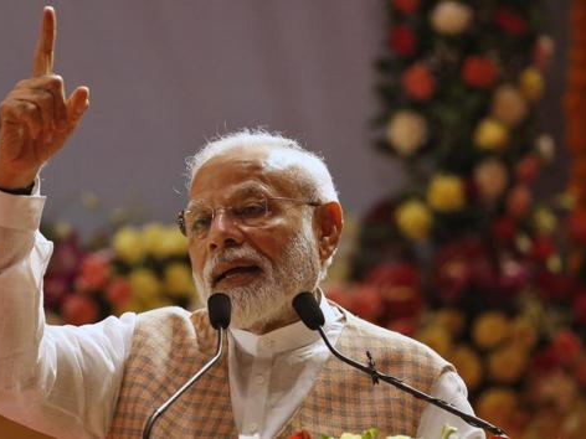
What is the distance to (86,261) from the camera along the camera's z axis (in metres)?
11.8

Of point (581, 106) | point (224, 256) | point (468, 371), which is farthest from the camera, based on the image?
point (581, 106)

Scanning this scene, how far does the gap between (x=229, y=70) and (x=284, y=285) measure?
6993mm

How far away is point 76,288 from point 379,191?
9.44ft

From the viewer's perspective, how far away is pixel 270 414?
7234 mm

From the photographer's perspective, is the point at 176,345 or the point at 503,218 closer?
the point at 176,345

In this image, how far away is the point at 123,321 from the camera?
7654mm

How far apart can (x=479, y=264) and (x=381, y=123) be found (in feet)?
4.85

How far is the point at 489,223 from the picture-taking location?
525 inches

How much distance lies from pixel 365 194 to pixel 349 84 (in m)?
0.60

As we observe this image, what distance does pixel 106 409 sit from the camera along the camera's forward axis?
285 inches

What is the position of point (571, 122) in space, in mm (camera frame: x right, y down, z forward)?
(1513, -529, 14554)

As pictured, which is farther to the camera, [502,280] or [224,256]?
[502,280]

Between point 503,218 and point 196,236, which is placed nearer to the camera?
point 196,236

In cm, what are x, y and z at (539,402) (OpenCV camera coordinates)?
(115, 85, 1250)

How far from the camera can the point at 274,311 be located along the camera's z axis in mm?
7281

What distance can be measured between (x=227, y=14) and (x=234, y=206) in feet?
23.0

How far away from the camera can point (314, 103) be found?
14.3m

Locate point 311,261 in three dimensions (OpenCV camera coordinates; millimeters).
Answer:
(50, 116, 7494)

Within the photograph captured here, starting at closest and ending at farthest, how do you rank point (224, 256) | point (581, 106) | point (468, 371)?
point (224, 256), point (468, 371), point (581, 106)

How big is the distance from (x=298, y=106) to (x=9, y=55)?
1.69m

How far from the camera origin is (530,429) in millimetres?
12540

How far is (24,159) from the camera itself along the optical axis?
625 cm
